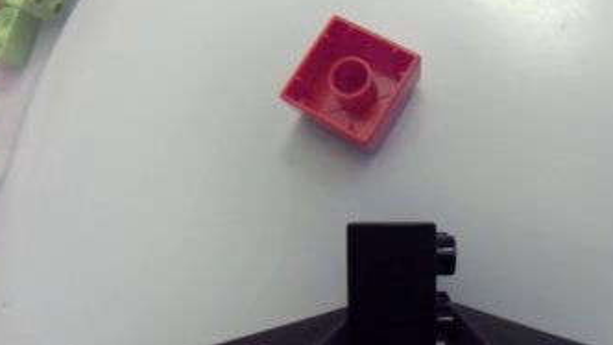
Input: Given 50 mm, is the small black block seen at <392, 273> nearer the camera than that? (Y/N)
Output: N
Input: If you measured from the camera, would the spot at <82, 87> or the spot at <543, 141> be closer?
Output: The spot at <543, 141>
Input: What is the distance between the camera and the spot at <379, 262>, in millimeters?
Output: 92 mm
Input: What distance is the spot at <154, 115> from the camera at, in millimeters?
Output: 167 mm
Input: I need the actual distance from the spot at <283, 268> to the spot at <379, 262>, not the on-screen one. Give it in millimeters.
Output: 59 mm
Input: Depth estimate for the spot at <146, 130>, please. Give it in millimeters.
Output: 167 mm
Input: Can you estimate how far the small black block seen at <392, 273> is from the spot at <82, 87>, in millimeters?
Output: 173 mm
